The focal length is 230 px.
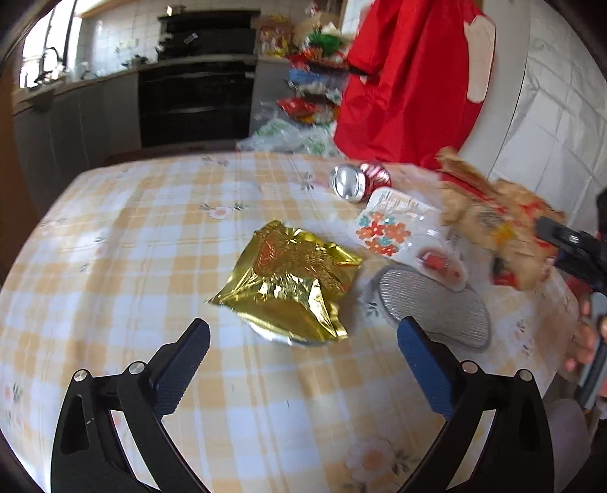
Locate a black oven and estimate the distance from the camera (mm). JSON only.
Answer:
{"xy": [197, 95], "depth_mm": 1306}

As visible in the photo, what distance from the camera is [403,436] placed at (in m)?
0.13

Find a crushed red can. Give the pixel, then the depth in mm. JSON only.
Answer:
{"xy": [359, 182], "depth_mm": 324}

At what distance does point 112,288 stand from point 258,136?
1131 mm

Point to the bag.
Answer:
(493, 224)

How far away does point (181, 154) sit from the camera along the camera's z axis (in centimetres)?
156.0

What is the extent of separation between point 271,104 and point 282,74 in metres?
0.41

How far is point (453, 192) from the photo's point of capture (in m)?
0.17

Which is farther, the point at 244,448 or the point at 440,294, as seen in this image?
the point at 440,294

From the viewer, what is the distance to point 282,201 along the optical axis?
1.083ft

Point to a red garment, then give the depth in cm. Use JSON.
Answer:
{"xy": [410, 83], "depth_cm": 38.7}

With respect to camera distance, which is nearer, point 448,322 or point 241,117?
point 448,322

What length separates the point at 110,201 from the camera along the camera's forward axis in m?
0.28

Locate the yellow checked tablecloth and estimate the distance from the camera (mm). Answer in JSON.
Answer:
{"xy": [133, 247], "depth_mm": 222}

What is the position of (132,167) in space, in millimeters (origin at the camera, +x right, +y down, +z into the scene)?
(-347, -172, 362)

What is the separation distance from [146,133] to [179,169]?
160.2 centimetres

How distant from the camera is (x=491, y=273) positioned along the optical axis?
0.971ft

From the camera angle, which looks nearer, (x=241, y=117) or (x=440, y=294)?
(x=440, y=294)

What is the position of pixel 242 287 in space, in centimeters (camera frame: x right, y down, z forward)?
(-5.1, 3.0, 19.3)

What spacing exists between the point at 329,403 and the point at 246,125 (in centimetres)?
187.9

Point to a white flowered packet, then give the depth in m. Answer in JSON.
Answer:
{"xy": [395, 231], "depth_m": 0.285}

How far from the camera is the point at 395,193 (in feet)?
1.03

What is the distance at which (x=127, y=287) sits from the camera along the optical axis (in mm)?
184
